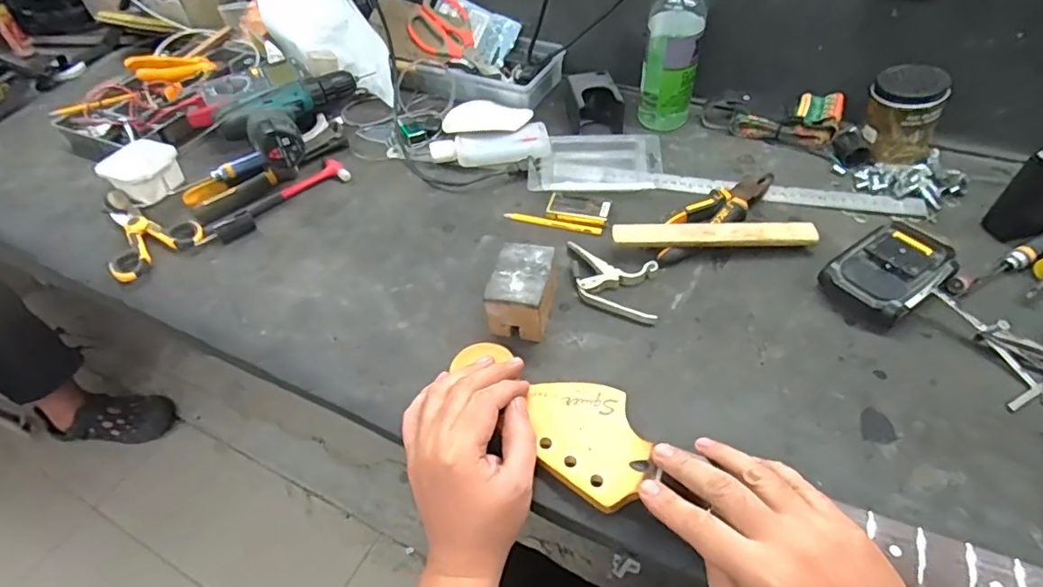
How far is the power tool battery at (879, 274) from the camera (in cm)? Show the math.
Edges: (842, 308), (934, 236)
Real size ≈ 10.8 cm
Size in the image = √((934 - 842)² + (308 - 236)²) = 117 px
Focal length ≈ 550 px
Depth = focal length · real size / size in the image = 550 · 10.8 / 117 = 50.8 cm
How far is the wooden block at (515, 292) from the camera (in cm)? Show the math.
Edges: (522, 243), (522, 339)
Real size ≈ 9.0 cm
Size in the image = 339 - 243 = 96 px
Depth = focal length · real size / size in the image = 550 · 9.0 / 96 = 51.6 cm
